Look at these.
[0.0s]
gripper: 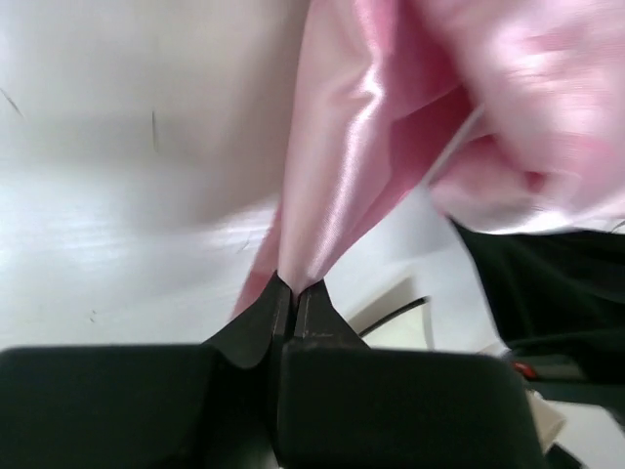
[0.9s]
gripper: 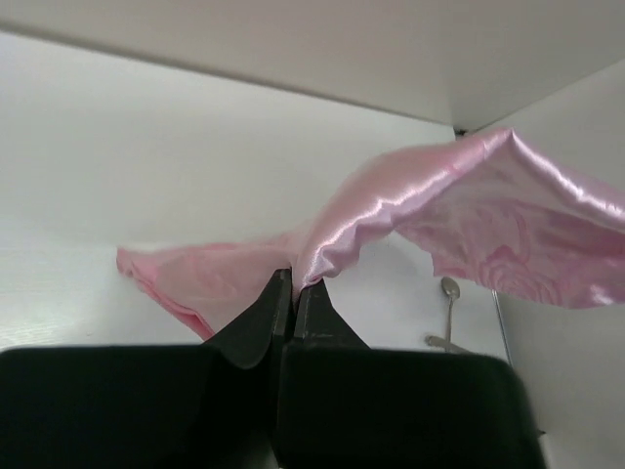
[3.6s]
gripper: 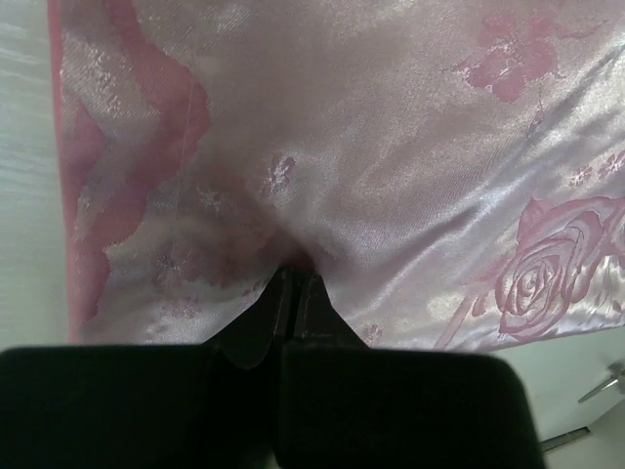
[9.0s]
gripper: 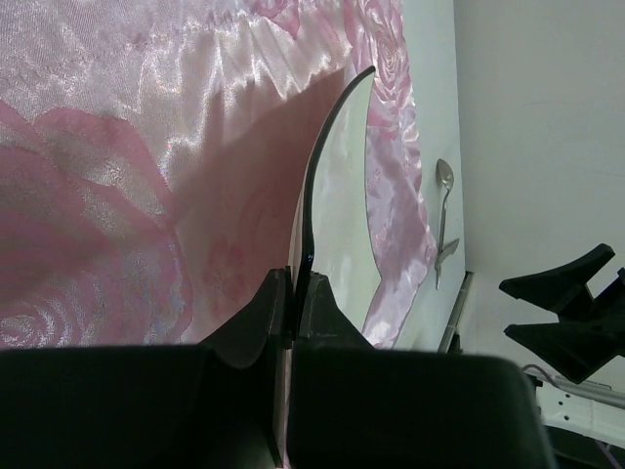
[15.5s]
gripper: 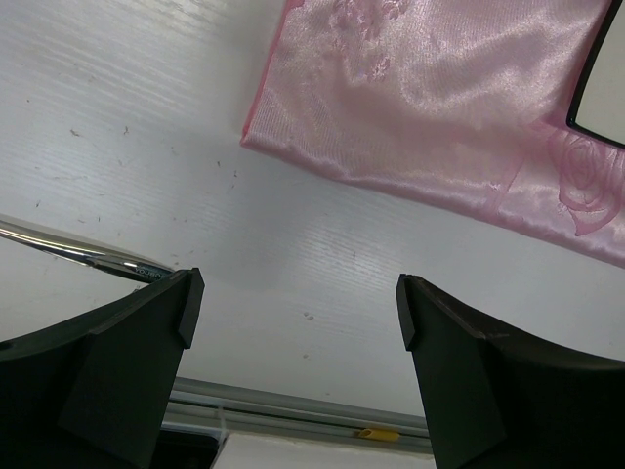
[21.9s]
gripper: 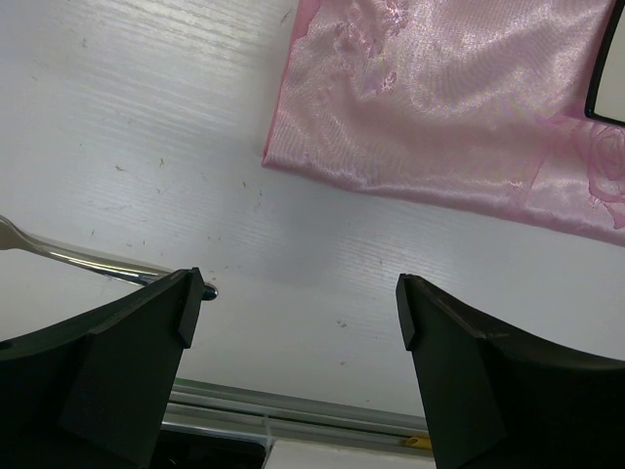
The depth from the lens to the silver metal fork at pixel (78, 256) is 10.0 inches.
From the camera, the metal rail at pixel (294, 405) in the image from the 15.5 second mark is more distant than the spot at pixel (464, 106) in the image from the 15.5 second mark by 4.2 inches.
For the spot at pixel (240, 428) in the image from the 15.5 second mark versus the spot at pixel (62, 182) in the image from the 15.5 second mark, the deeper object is the spot at pixel (240, 428) in the image from the 15.5 second mark.
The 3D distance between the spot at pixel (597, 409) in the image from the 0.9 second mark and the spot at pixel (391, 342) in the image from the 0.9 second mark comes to 18.3 inches.
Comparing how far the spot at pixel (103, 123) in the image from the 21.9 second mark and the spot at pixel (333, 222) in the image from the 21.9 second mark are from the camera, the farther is the spot at pixel (333, 222) in the image from the 21.9 second mark.
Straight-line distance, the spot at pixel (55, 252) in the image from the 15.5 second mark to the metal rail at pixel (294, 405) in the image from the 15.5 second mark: 8.7 inches.
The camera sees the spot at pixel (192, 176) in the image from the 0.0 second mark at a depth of 6.9 inches.
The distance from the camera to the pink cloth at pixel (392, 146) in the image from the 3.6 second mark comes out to 4.9 inches.
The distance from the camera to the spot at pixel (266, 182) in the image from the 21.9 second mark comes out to 9.6 inches.
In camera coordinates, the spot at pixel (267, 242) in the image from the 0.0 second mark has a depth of 8.3 inches.
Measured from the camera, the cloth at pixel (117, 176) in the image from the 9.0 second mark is 5.8 inches away.
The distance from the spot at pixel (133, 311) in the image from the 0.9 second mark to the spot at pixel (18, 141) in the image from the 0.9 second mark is 10.0 inches.
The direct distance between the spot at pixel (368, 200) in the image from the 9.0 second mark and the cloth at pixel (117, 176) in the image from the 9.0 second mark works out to 9.6 inches.
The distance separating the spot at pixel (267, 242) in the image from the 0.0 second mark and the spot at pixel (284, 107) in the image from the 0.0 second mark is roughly 2.8 inches.
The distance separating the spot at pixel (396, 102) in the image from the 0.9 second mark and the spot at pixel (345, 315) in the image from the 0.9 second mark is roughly 18.4 inches.
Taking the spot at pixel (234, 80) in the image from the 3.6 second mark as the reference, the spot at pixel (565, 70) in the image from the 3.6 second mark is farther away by 1.4 inches.
